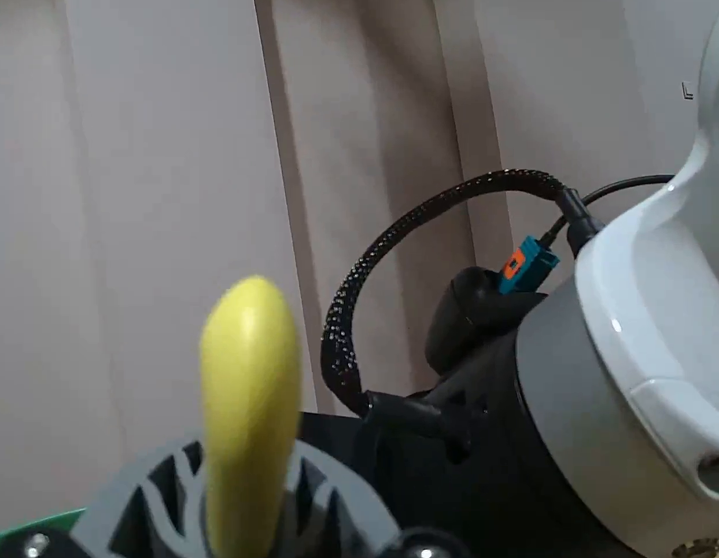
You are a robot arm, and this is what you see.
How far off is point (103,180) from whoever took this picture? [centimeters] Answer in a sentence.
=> Seen from the camera, point (103,180) lies at a depth of 123.6 cm.
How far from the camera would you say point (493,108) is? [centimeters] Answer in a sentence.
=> Seen from the camera, point (493,108) lies at a depth of 189.9 cm.
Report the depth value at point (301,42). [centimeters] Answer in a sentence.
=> Point (301,42) is at a depth of 174.4 cm.
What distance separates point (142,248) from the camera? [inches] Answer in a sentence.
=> The distance from the camera to point (142,248) is 50.7 in.
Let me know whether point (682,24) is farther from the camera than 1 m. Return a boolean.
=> True
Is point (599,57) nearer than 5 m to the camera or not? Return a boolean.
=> True
